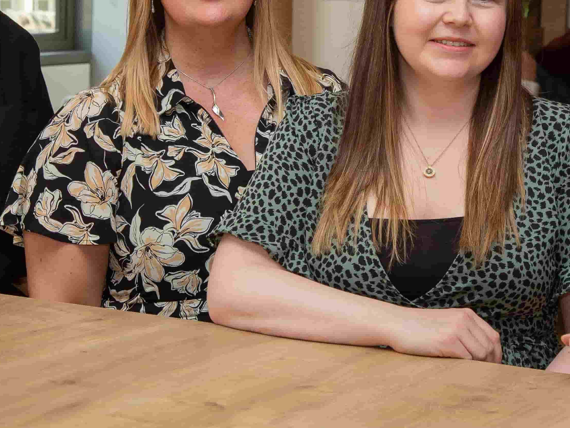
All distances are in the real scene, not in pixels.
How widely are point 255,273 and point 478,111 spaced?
40 cm

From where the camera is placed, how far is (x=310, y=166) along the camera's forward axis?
1.95 metres

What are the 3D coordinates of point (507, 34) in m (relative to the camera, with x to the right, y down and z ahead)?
(0.31, -0.25, 1.95)

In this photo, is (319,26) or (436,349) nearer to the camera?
(436,349)

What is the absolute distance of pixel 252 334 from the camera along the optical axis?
1.79 meters

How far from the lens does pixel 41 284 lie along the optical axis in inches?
86.3

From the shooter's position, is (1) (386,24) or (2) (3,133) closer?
(1) (386,24)

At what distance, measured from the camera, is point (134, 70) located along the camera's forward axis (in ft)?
7.38

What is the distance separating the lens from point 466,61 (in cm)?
188

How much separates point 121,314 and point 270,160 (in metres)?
0.29

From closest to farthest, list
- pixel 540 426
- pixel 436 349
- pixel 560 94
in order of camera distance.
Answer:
1. pixel 540 426
2. pixel 436 349
3. pixel 560 94

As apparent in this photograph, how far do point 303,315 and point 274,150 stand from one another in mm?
286

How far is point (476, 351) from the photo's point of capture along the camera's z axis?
1.70m

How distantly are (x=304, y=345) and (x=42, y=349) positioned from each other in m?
0.32

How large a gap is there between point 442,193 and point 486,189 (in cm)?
6

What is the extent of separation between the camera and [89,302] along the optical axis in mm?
2199

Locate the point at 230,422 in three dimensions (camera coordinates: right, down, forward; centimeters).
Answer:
(-5, 21, 142)

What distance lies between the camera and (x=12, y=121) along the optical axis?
8.04 feet

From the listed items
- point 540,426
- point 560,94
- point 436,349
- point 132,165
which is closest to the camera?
point 540,426

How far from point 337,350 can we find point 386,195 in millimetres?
273

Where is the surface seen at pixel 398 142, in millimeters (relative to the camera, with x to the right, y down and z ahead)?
(159, -101, 1954)

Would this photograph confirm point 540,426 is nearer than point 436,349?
Yes

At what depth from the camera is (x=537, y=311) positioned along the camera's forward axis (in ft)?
6.26
